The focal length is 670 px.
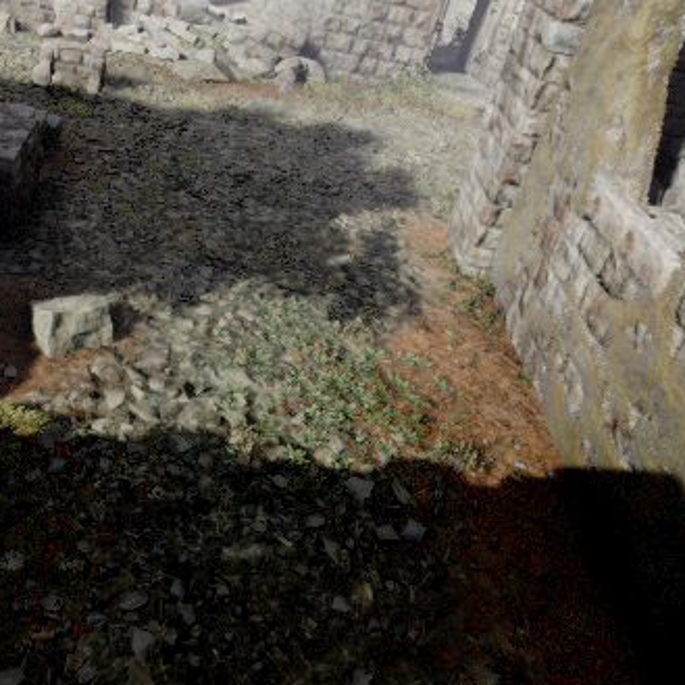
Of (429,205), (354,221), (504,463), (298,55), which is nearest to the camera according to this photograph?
(504,463)

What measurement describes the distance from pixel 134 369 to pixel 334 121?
9235 mm

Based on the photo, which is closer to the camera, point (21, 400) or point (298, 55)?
point (21, 400)

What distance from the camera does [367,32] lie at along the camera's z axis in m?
16.3

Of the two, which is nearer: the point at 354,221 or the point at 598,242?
the point at 598,242

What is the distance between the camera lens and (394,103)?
15961mm

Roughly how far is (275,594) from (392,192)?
789cm

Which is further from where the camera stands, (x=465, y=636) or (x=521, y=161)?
(x=521, y=161)

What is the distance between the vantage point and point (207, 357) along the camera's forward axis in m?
7.18

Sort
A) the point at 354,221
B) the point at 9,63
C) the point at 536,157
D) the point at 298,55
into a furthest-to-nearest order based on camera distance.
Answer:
the point at 298,55 → the point at 9,63 → the point at 354,221 → the point at 536,157

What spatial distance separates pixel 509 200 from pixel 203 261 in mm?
4183

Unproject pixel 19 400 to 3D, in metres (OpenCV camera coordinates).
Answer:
(-3.01, 0.55, 6.05)

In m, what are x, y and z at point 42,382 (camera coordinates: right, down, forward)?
(-2.91, 0.39, 6.30)

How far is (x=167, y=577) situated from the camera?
5.20m

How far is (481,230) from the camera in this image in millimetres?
9447

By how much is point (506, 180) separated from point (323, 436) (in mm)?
4453

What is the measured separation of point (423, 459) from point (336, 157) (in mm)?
7361

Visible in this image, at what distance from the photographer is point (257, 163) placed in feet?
37.4

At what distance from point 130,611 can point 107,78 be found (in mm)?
11917

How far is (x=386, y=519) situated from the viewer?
616cm

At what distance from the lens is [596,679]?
5.57m

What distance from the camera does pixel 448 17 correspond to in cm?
2170

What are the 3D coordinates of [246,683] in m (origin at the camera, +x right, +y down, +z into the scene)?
(-0.67, 2.19, 4.82)
